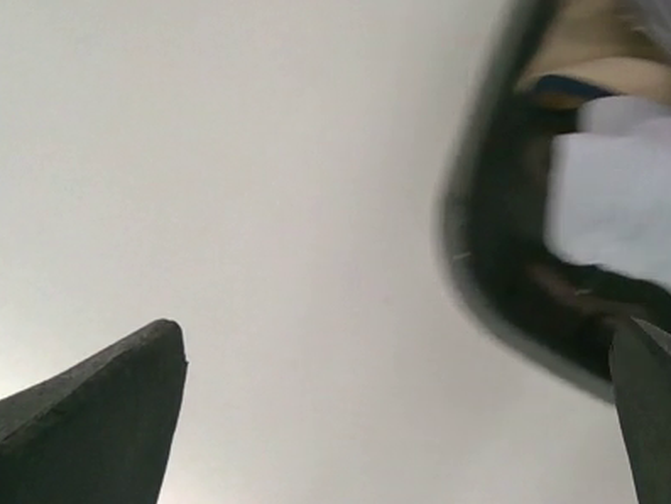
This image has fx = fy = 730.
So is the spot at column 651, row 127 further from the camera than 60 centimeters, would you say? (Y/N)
N.
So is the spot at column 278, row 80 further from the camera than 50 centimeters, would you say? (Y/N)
N.
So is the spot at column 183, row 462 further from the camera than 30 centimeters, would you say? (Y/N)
Y.
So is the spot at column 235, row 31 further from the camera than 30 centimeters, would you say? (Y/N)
Y.
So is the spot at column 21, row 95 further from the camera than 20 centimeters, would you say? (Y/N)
Y.
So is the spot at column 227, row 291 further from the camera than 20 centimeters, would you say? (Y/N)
Y.
